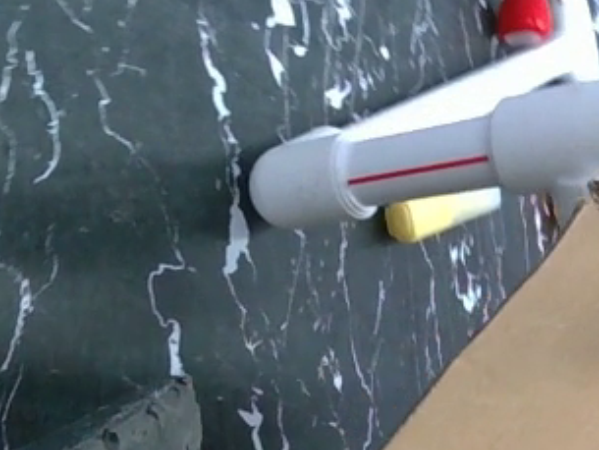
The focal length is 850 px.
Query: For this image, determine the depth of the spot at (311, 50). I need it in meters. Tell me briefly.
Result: From the lens, the spot at (311, 50) is about 0.398 meters away.
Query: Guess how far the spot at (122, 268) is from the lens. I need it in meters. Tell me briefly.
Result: Seen from the camera, the spot at (122, 268) lies at a depth of 0.300 meters.
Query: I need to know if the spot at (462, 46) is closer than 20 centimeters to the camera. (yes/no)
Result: No
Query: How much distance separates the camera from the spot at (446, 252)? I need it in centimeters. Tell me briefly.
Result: The camera is separated from the spot at (446, 252) by 47.2 centimeters.
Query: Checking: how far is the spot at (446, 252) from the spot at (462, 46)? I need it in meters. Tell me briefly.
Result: Taking depth into account, the spot at (446, 252) and the spot at (462, 46) are 0.133 meters apart.
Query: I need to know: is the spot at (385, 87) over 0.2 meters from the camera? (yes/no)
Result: Yes
